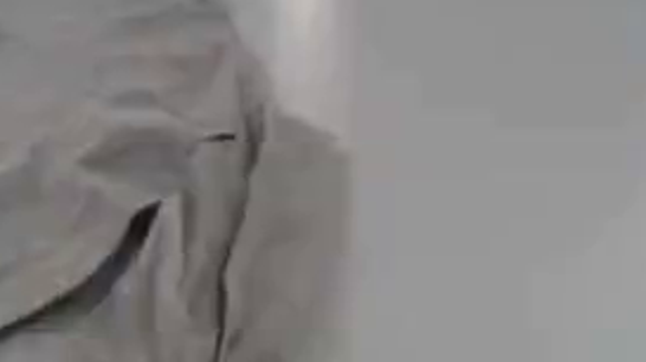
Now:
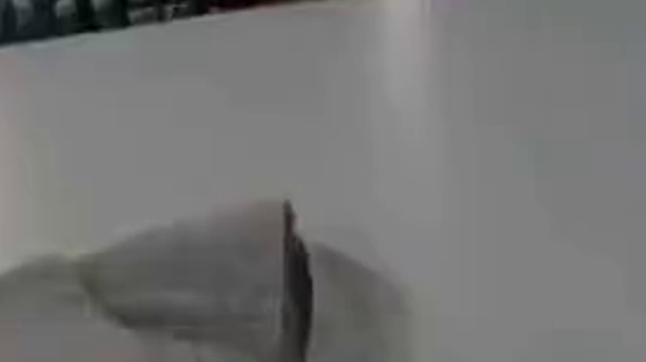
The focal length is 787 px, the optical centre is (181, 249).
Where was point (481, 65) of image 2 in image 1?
[400, 44]
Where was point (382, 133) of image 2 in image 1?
[301, 95]
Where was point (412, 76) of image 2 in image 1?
[332, 46]
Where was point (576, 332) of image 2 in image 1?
[497, 306]
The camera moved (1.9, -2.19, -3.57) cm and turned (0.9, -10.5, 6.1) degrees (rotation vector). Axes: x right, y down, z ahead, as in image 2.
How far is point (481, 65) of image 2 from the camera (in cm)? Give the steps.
Same point in image 1: (400, 44)
Lens distortion: small
Without the rotation = (400, 44) rotated by (-0.9, 10.5, -6.1) degrees = (539, 12)
Shift in x = 539 - 481 = 58 px
Pixels from centre = 539 - 181 = 358 px
Depth = (focal length * move right - pixels from centre * move ahead) / shift = (787 * 1.9 - 358 * (-3.57)) / 58 = (1495.3 - (-1278.06)) / 58 = 2773.36 / 58 = 47.8 cm
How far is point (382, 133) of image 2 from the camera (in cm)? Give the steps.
Same point in image 1: (301, 95)
Lens distortion: small
Without the rotation = (301, 95) rotated by (-0.9, 10.5, -6.1) degrees = (436, 81)
Shift in x = 436 - 382 = 54 px
Pixels from centre = 436 - 181 = 255 px
Depth = (focal length * move right - pixels from centre * move ahead) / shift = (787 * 1.9 - 255 * (-3.57)) / 54 = (1495.3 - (-910.35)) / 54 = 2405.65 / 54 = 44.5 cm
